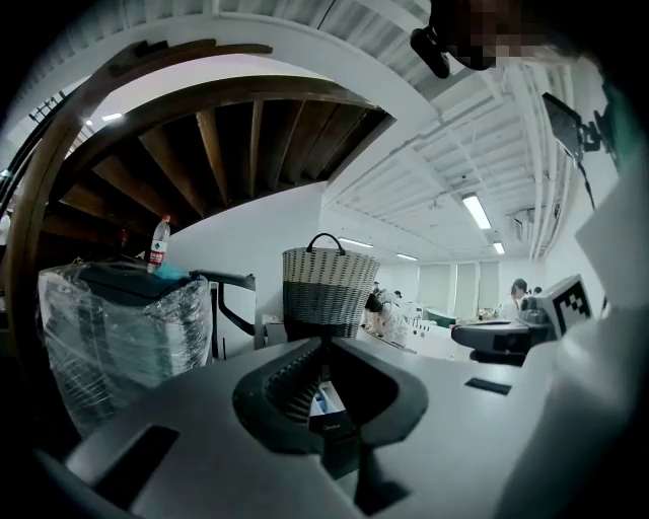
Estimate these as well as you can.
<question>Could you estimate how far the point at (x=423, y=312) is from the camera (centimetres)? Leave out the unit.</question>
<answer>445.1</answer>
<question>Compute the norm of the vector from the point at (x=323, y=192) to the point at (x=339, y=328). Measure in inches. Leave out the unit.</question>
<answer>75.8</answer>
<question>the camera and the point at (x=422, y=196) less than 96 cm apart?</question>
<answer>no</answer>
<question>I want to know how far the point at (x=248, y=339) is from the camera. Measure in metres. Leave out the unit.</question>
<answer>1.130</answer>
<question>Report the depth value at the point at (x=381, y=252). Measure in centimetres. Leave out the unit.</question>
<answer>477.9</answer>
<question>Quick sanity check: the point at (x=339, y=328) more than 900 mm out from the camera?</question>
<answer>no</answer>
